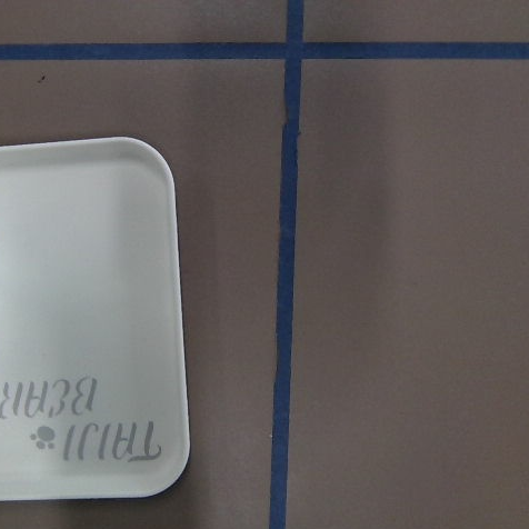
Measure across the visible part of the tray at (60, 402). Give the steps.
Physical size ~ 22.3 cm
Edges: (9, 147), (17, 498)
Size in the image = sqrt((17 - 9)**2 + (498 - 147)**2) = 351 px
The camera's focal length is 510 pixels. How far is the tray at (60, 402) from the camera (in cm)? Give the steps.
Distance = focal length * physical size / size in the image = 510 * 22.3 / 351 = 32.4 cm
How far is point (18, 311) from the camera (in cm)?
33.0
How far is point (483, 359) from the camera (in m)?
0.314
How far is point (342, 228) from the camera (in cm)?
31.7
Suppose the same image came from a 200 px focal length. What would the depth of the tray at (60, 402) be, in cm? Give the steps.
Distance = focal length * physical size / size in the image = 200 * 22.3 / 351 = 12.7 cm
